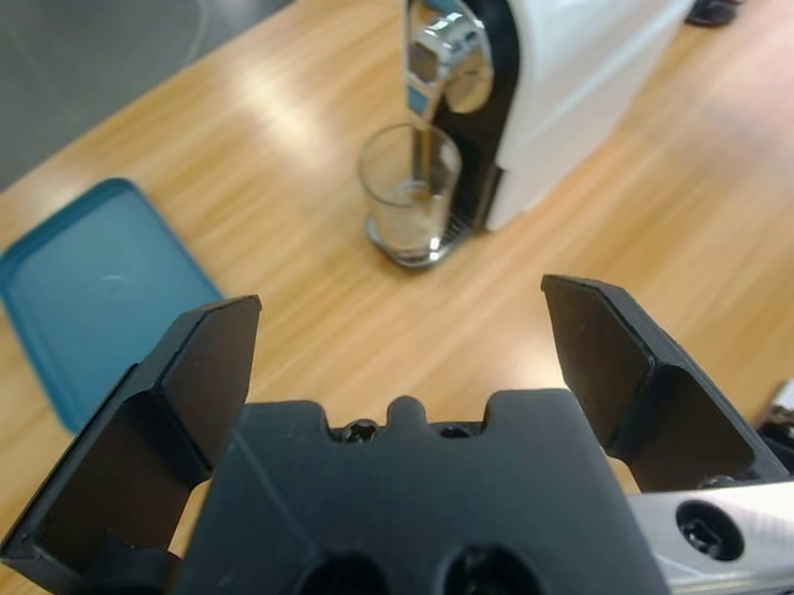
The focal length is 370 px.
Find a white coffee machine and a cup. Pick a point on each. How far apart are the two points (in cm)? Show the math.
White coffee machine: pixel (530, 81), depth: about 19.4 cm
Cup: pixel (410, 166), depth: about 30.1 cm
Gap in the image plane: about 6.2 cm
Depth gap = 30.1 - 19.4 = 10.7 cm
Distance = sqrt(gap in the image plane^2 + depth gap^2) = sqrt(6.2^2 + 10.7^2) = 12.4 cm
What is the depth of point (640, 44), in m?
0.25
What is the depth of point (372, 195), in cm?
25.5
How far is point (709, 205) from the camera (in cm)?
36.4
